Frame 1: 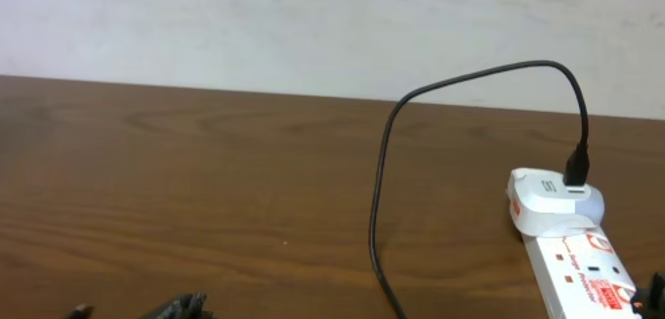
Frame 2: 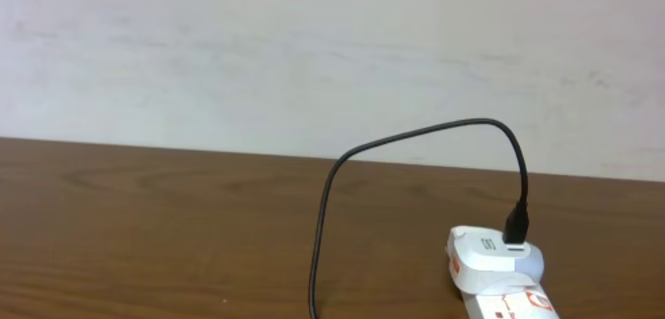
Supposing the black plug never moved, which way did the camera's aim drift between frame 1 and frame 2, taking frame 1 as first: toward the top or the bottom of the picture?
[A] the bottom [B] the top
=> B
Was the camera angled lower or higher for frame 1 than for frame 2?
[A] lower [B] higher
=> A
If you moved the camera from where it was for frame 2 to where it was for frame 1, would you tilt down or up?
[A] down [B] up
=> A
